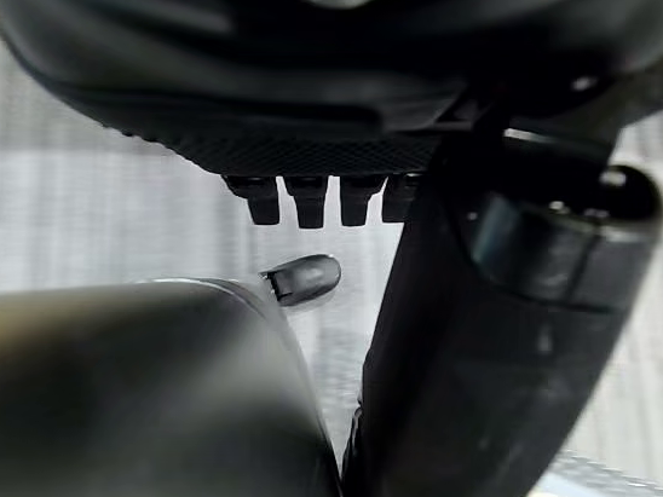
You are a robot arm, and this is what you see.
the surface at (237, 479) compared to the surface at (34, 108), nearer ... the surface at (237, 479)
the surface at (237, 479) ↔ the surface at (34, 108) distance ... 75.8cm
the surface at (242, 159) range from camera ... 8.2cm
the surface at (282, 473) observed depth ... 7.9cm
